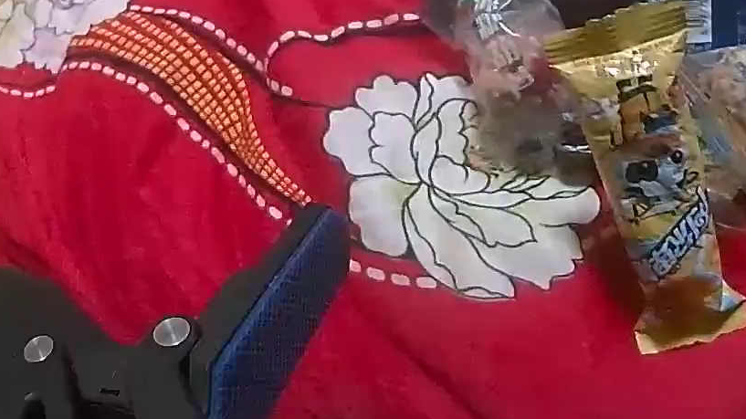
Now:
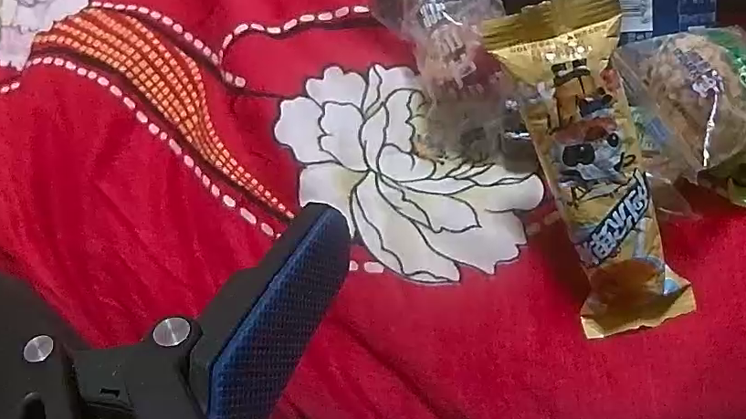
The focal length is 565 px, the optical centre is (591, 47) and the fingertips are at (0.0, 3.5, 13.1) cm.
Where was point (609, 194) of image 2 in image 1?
[671, 211]
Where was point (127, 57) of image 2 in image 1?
[167, 62]
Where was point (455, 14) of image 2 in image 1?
[511, 24]
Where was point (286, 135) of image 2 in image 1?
[335, 146]
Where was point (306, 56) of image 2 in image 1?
[355, 64]
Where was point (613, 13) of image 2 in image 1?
[678, 27]
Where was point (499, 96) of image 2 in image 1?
[556, 108]
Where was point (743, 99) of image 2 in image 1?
out of view
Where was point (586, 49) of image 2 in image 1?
[652, 65]
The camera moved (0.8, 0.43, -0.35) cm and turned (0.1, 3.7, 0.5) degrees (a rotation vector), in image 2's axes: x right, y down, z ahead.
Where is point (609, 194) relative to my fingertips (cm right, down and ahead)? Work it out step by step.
Same point in image 1: (671, 211)
Lens distortion: small
Corrected for the turn = (671, 211) rotated by (-0.1, -3.7, -0.5) degrees = (636, 210)
Parallax in x = 636 − 609 = 27 px
Pixels from centre = 636 − 591 = 45 px
Depth = (focal length × move right − pixels from centre × move ahead) / parallax = (565 × 0.8 − 45 × (-0.35)) / 27 = (452 − (-15.75)) / 27 = 467.75 / 27 = 17.3 cm
Right of the camera = (x − centre x) × depth / focal length = (609 − 591) × 17.3 / 565 = 0.6 cm
Down from the camera = (y − centre y) × depth / focal length = (194 − 47) × 17.3 / 565 = 4.5 cm
From the fingertips = (right, down, depth) − fingertips = (0.6, 4.5, 17.3) − (0.0, 3.5, 13.1) = (0.6, 1.0, 4.2) cm
Between the fingers? no
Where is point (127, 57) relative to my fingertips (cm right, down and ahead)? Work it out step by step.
Same point in image 1: (167, 62)
Lens distortion: too large to triangulate
Depth by eye ≈ 19.5 cm
Right of the camera ≈ -21.4 cm
Down from the camera ≈ 0.4 cm
From the fingertips = (right, down, depth) − fingertips = (-21.4, 0.4, 19.5) − (0.0, 3.5, 13.1) = (-21.4, -3.1, 6.4) cm
Between the fingers? no
